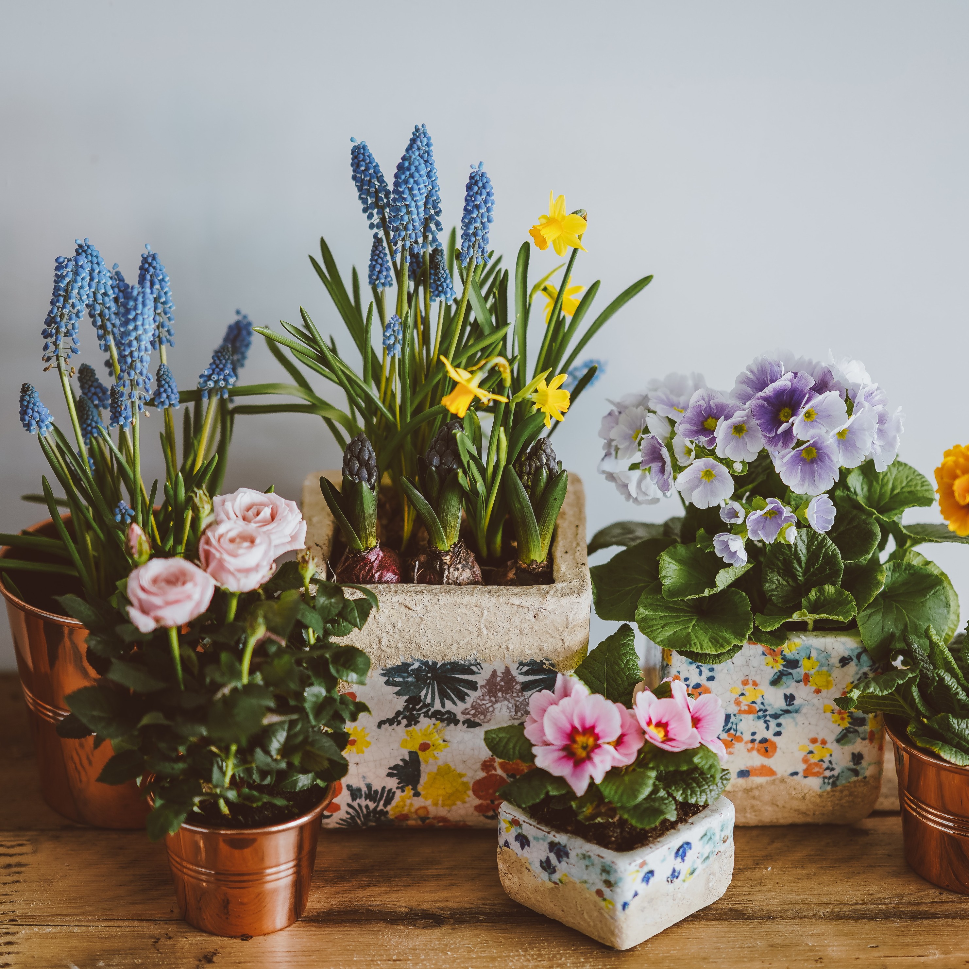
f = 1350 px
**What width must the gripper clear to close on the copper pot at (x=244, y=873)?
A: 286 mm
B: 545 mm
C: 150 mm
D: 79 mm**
D: 79 mm

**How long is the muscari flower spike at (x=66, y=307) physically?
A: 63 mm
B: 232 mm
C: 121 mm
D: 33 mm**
A: 63 mm

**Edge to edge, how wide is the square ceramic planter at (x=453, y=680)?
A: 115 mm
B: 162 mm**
B: 162 mm

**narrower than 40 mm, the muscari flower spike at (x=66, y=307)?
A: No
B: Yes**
B: Yes

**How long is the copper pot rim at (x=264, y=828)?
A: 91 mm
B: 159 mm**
A: 91 mm

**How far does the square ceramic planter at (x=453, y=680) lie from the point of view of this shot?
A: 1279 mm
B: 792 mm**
B: 792 mm

